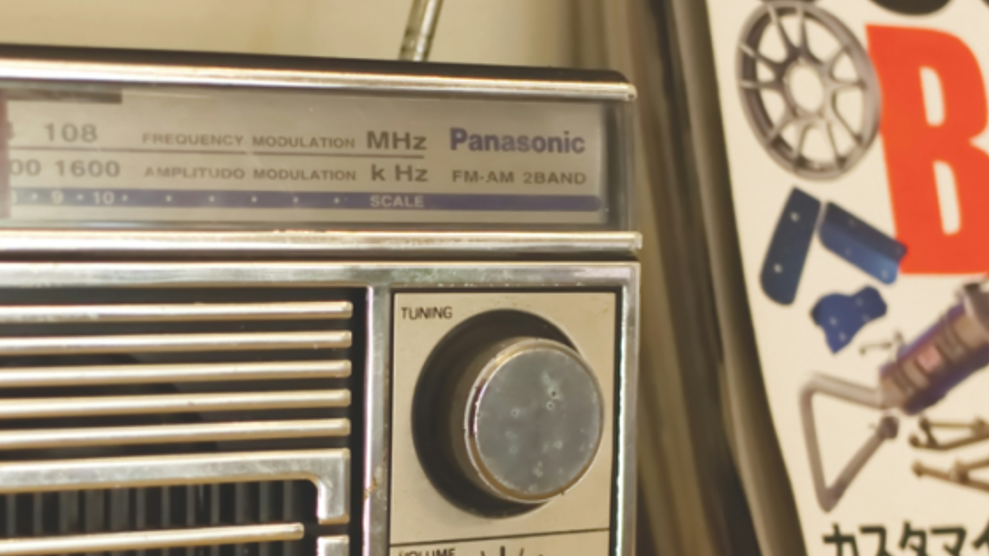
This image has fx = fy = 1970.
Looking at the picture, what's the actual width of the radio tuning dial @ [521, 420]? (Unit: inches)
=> Something like 1.2 in.
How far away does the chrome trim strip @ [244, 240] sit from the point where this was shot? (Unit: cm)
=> Around 33.7 cm.
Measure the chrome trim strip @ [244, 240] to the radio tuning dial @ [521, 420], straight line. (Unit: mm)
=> 59 mm
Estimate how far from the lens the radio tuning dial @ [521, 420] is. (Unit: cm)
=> Looks like 34.6 cm.
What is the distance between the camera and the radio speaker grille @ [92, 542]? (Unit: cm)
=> I'd say 32.9 cm.
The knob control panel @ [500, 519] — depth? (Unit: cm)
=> It's 35.6 cm away.
